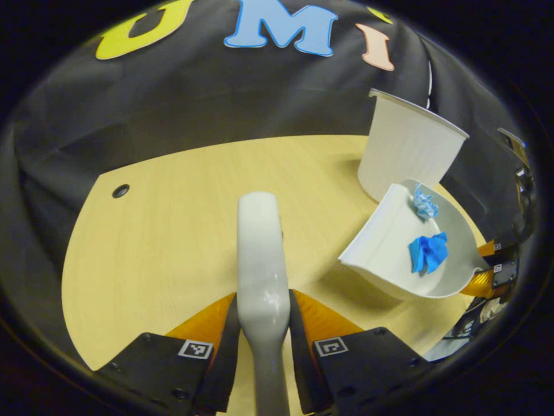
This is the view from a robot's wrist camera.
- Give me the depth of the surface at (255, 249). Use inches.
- 5.1 in
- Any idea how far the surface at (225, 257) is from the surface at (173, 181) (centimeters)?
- 26.3 cm
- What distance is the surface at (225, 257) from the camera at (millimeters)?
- 274 mm
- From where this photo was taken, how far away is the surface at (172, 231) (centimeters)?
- 29.6 cm
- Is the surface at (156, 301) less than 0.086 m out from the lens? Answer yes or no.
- no
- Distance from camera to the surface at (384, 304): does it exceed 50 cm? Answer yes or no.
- no
